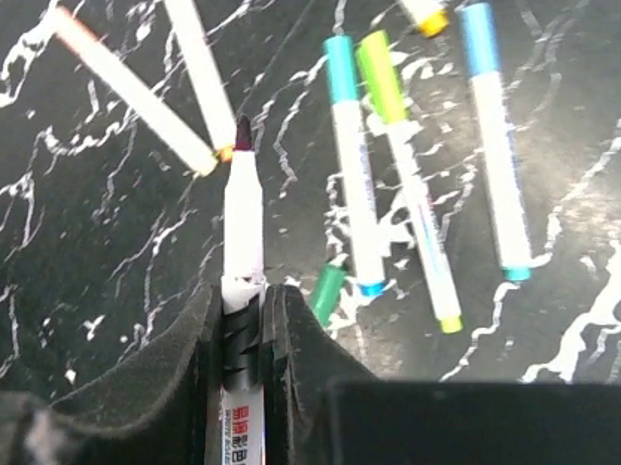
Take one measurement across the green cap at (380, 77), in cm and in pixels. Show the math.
Real size ≈ 4.0 cm
Edges: (368, 36), (393, 121)
Size in pixels = √((393 - 368)² + (121 - 36)²) = 89 px
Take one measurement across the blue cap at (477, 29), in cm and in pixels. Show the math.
Real size ≈ 2.9 cm
Edges: (474, 5), (484, 71)
Size in pixels = √((484 - 474)² + (71 - 5)²) = 67 px
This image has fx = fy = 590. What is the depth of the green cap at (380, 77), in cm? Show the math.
Distance from the camera = focal length · real size / size in pixels = 590 · 4.0 / 89 = 26.5 cm
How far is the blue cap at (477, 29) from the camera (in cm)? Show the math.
Distance from the camera = focal length · real size / size in pixels = 590 · 2.9 / 67 = 25.5 cm
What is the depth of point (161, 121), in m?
0.301
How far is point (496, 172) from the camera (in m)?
0.259
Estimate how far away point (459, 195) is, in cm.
27.1
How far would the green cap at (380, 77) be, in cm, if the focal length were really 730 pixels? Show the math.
Distance from the camera = focal length · real size / size in pixels = 730 · 4.0 / 89 = 32.8 cm
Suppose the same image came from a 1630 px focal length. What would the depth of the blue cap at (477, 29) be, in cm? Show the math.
Distance from the camera = focal length · real size / size in pixels = 1630 · 2.9 / 67 = 70.6 cm
